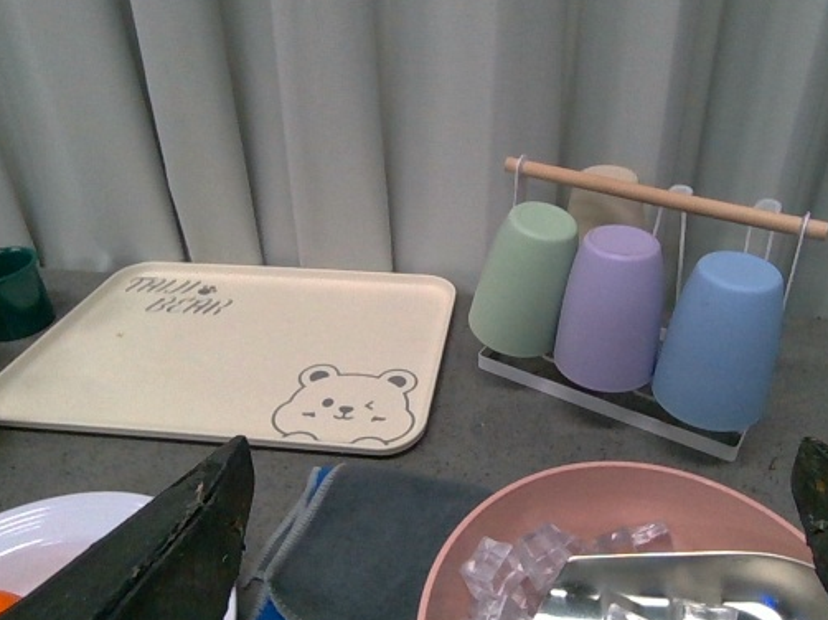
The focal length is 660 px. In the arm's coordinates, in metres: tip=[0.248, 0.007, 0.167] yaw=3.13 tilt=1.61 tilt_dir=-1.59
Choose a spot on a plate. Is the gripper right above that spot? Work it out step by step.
Plate: at (17, 546)
Going straight down, the gripper lands: below the picture
Offset right in the picture: about -0.288 m
Offset up in the picture: about 0.212 m
Picture right, in the arm's axes = (cos(yaw), sin(yaw)) = (cos(3.13), sin(3.13)) = (-1.000, 0.012)
Picture up, in the arm's axes = (-sin(yaw), cos(yaw)) = (-0.012, -1.000)
Move = offset right * picture right + offset up * picture up = -0.288 * (-1.000, 0.012) + 0.212 * (-0.012, -1.000) = (0.285, -0.215) m
Goal = tip + move = (0.248, 0.007) + (0.285, -0.215) = (0.533, -0.208) m
Distance to move = sqrt(0.285^2 + (-0.215)^2) = 0.357 m
Lined up (within 0.02 m)? 0.357 >= 0.02, so no
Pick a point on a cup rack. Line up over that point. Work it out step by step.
Cup rack: at (637, 409)
Going straight down, the gripper lands: below the picture
Offset right in the picture: about 0.130 m
Offset up in the picture: about 0.346 m
Picture right, in the arm's axes = (cos(yaw), sin(yaw)) = (cos(3.13), sin(3.13)) = (-1.000, 0.012)
Picture up, in the arm's axes = (-sin(yaw), cos(yaw)) = (-0.012, -1.000)
Move = offset right * picture right + offset up * picture up = 0.130 * (-1.000, 0.012) + 0.346 * (-0.012, -1.000) = (-0.134, -0.344) m
Goal = tip + move = (0.248, 0.007) + (-0.134, -0.344) = (0.114, -0.337) m
Distance to move = sqrt((-0.134)^2 + (-0.344)^2) = 0.369 m
Already lined up (within 0.02 m)? 0.369 >= 0.02, so no
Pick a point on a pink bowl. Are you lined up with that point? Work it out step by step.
Pink bowl: at (592, 500)
Going straight down, the gripper lands: below the picture
Offset right in the picture: about 0.062 m
Offset up in the picture: about 0.191 m
Picture right, in the arm's axes = (cos(yaw), sin(yaw)) = (cos(3.13), sin(3.13)) = (-1.000, 0.012)
Picture up, in the arm's axes = (-sin(yaw), cos(yaw)) = (-0.012, -1.000)
Move = offset right * picture right + offset up * picture up = 0.062 * (-1.000, 0.012) + 0.191 * (-0.012, -1.000) = (-0.064, -0.190) m
Goal = tip + move = (0.248, 0.007) + (-0.064, -0.190) = (0.184, -0.183) m
Distance to move = sqrt((-0.064)^2 + (-0.190)^2) = 0.200 m
Lined up (within 0.02 m)? 0.200 >= 0.02, so no
